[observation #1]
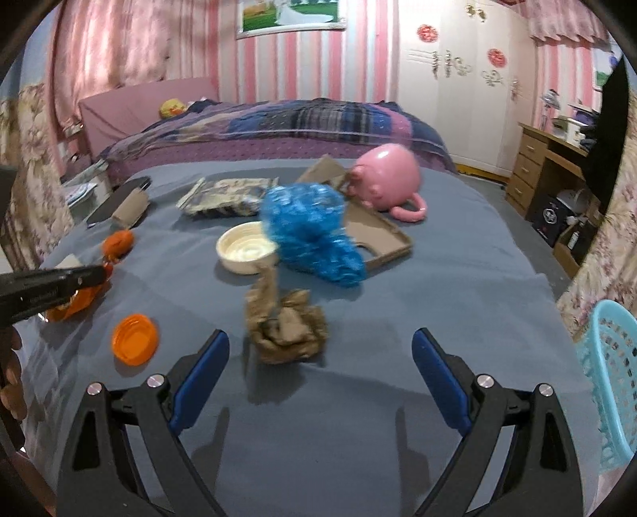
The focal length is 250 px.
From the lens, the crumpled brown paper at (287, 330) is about 13 centimeters away.
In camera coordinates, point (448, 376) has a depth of 7 centimeters.
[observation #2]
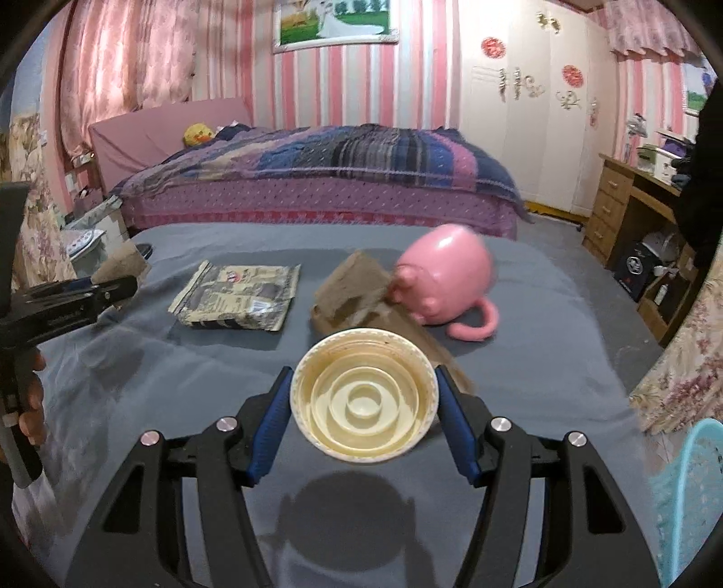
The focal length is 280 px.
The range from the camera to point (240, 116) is 232 centimeters.
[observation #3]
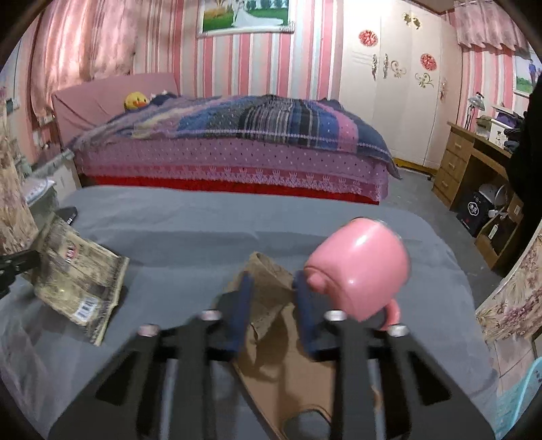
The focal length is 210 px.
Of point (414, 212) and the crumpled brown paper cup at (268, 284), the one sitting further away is point (414, 212).
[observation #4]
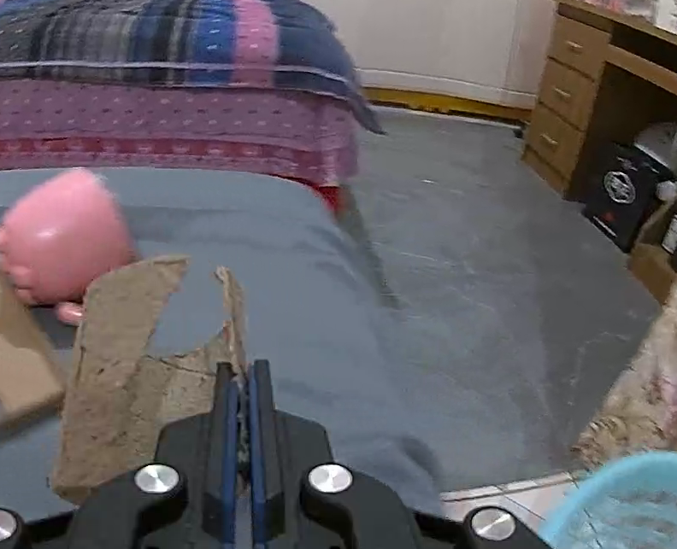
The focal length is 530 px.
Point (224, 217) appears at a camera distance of 39 centimeters.
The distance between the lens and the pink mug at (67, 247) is 27 centimeters.
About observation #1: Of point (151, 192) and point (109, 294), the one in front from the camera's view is point (109, 294).
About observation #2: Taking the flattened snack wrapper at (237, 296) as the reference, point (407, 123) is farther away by 213 centimeters.
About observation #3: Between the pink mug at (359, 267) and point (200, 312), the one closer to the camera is the pink mug at (359, 267).
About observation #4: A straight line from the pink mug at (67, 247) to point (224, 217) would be 14 centimeters long.
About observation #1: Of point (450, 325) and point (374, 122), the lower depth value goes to point (450, 325).
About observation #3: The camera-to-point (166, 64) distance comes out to 208 centimeters.
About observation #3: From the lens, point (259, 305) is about 12 centimeters away.
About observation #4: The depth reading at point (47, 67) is 88 centimeters.
